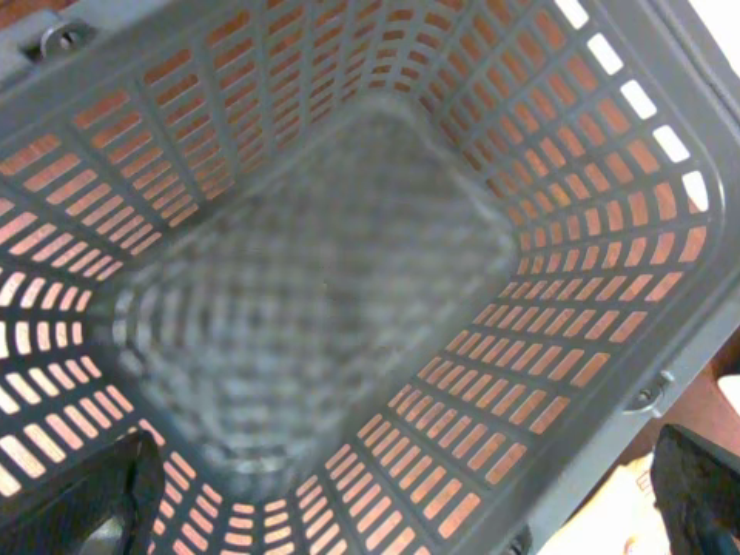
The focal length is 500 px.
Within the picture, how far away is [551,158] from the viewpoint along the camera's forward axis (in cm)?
39.1

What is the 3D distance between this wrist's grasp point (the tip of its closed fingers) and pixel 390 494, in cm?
23.6

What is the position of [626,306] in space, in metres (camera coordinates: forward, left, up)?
(0.301, -0.161, -0.018)

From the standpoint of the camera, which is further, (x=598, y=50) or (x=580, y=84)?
(x=580, y=84)

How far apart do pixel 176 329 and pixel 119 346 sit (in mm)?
45

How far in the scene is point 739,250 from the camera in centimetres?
26.3

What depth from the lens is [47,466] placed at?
11.47 inches

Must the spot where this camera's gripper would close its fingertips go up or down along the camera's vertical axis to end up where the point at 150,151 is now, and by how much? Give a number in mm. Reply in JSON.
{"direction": "up", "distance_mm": 108}

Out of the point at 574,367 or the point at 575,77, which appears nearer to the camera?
the point at 574,367

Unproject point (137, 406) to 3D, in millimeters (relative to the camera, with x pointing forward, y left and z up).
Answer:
(419, 187, -104)

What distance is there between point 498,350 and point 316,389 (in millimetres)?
168

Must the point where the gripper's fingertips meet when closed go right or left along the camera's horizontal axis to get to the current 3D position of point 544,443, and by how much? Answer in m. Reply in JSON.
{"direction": "right", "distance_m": 0.082}

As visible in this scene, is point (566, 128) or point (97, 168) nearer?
point (97, 168)

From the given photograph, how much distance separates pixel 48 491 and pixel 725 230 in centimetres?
33.1

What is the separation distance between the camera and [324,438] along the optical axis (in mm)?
450

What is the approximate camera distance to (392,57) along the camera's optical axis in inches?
16.69

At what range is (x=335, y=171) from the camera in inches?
18.60

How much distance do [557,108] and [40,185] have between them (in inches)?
12.74

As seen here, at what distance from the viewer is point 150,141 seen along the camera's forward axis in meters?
0.293

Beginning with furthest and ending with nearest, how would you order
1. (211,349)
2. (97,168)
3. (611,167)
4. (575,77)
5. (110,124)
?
(211,349)
(611,167)
(575,77)
(97,168)
(110,124)

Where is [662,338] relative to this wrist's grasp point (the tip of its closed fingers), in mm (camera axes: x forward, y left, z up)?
(155, -147, 2)

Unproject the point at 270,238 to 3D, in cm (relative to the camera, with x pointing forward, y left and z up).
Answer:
(45.5, 8.7, 3.5)

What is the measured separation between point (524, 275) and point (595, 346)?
0.601 ft

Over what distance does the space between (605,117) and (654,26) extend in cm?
7.1

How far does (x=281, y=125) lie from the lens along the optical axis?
15.90 inches

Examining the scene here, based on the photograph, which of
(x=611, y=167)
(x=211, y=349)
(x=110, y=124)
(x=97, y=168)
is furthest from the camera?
(x=211, y=349)

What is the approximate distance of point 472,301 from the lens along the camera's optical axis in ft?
1.585
